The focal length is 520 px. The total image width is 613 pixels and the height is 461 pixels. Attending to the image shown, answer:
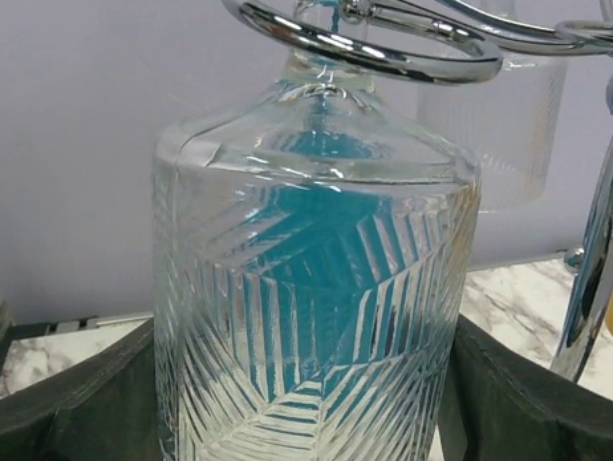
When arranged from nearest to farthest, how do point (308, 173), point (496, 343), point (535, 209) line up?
point (308, 173), point (496, 343), point (535, 209)

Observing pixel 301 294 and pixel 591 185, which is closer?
pixel 301 294

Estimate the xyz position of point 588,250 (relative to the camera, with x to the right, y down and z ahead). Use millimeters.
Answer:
(87, 6, 155)

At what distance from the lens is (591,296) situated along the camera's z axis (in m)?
0.154

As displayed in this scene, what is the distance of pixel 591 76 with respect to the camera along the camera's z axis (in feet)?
1.950

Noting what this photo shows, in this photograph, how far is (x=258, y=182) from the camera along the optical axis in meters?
0.089

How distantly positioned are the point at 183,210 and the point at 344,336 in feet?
0.122

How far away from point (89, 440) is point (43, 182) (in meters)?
0.477

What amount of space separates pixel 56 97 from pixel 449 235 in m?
0.465

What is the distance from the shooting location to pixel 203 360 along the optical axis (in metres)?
0.100

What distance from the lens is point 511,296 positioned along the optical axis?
568mm

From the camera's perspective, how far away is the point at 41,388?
0.310 ft

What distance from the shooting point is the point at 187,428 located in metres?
0.106

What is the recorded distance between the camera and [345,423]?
0.100 metres

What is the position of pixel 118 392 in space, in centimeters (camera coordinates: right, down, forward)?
(-3.6, 3.1, 10.1)

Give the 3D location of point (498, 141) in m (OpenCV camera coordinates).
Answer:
(0.088, -0.041, 0.235)

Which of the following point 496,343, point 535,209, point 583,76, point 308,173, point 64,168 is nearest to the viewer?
point 308,173

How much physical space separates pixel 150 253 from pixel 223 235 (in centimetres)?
49.6

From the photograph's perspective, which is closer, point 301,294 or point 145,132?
point 301,294

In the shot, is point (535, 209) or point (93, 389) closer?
point (93, 389)

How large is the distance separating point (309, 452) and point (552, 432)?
0.048m

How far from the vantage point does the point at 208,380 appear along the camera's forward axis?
0.101 metres

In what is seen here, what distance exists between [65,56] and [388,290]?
0.457 meters
